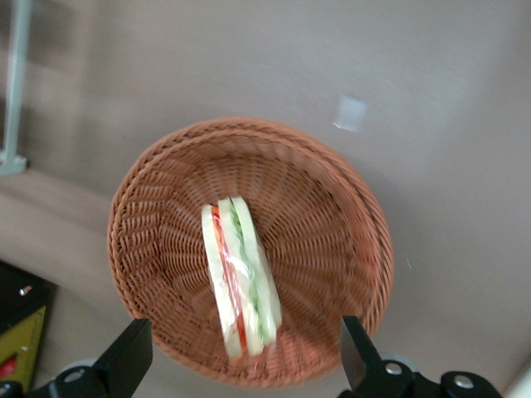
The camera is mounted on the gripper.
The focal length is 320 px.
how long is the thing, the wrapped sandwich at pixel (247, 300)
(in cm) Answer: 15.0
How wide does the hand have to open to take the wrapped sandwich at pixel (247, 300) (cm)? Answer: 5.6
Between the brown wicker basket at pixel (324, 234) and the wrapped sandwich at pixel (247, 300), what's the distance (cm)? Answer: 11.6
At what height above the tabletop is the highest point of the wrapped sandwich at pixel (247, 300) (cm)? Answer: 12.4
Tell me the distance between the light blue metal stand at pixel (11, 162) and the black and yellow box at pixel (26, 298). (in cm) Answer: 16.6
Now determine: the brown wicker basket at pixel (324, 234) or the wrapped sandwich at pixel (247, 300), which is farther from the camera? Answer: brown wicker basket
